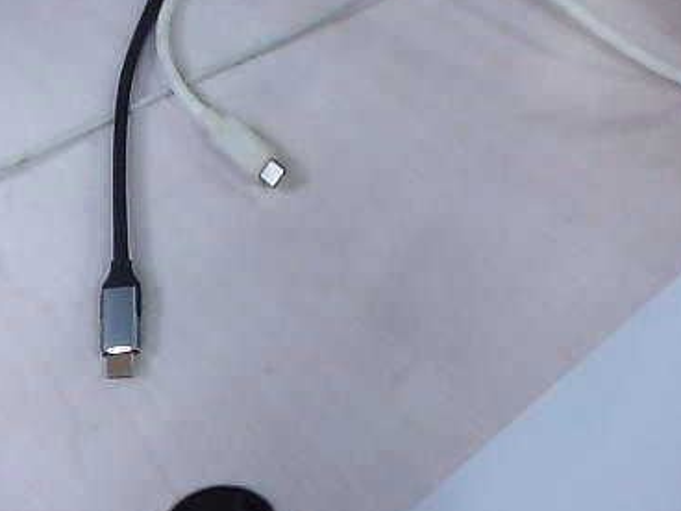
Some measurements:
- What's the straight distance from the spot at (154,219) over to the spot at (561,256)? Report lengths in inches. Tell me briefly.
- Looks like 5.3 inches.
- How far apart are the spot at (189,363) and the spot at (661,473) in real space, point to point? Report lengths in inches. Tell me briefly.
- ~5.5 inches
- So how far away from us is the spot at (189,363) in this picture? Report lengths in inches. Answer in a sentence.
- I'd say 10.0 inches.
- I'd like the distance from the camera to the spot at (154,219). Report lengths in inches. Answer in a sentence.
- The spot at (154,219) sits about 10.9 inches away.
